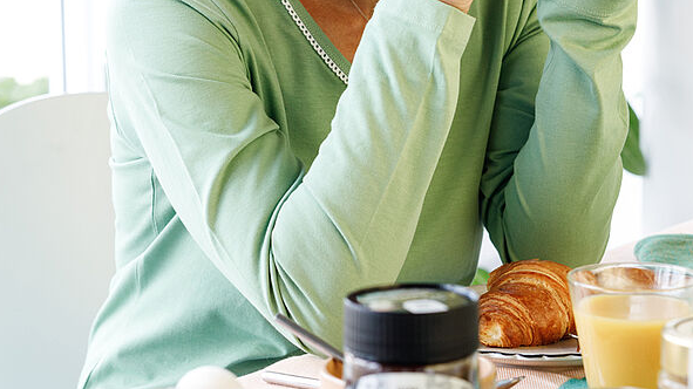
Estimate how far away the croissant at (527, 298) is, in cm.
112.9
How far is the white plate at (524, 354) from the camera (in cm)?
107.5
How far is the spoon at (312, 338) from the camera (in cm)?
86.4
